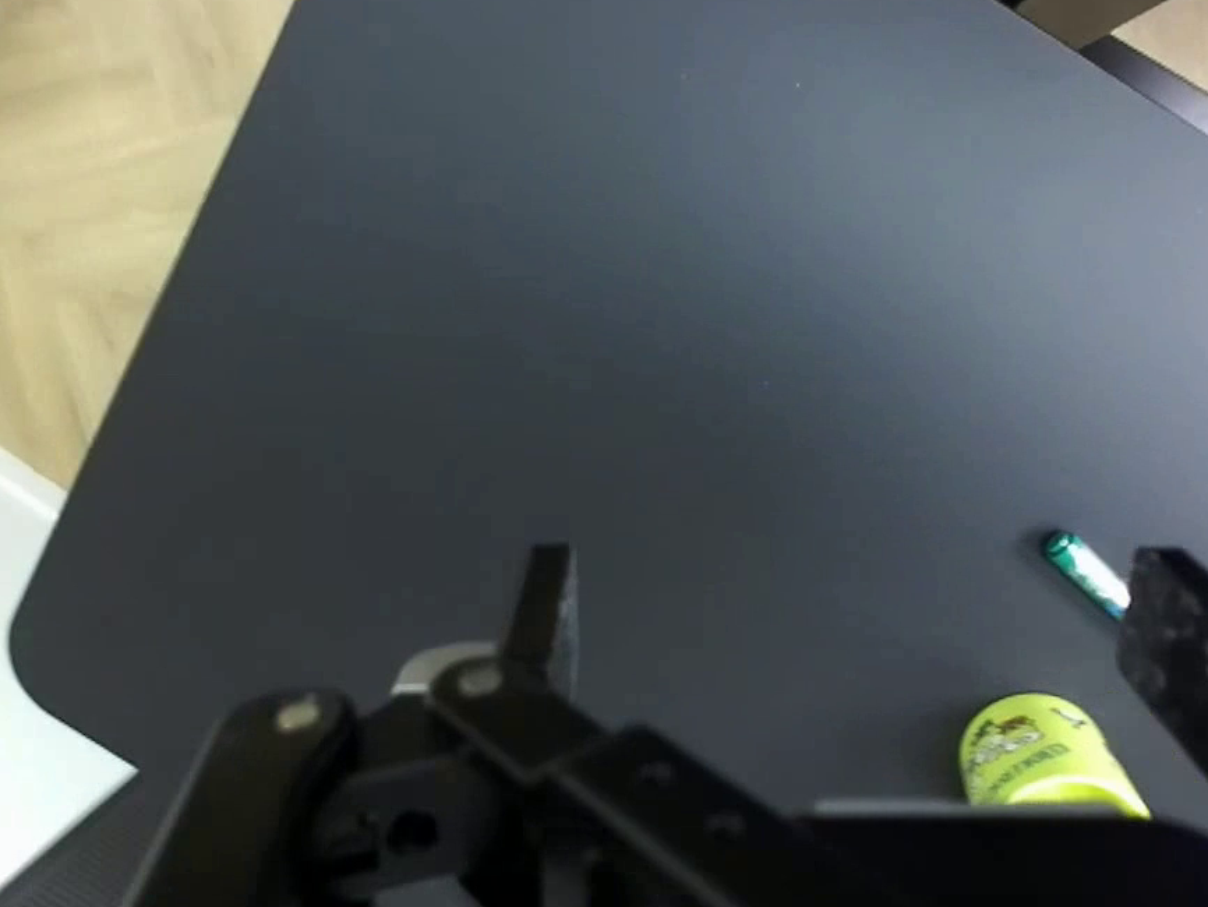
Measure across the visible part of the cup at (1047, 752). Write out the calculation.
Physical size ≈ 9.0 cm
Endpoints: (958, 746), (1115, 757)
Size in the image = √((1115 - 958)² + (757 - 746)²) = 157 px
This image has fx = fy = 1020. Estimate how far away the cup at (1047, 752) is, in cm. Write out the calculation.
Distance = focal length × physical size / size in the image = 1020 × 9.0 / 157 = 58.5 cm
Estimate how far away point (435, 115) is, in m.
0.580
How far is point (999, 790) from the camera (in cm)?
55.0
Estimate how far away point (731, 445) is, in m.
0.607
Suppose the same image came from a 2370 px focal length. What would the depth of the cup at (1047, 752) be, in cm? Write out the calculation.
Distance = focal length × physical size / size in the image = 2370 × 9.0 / 157 = 135.9 cm
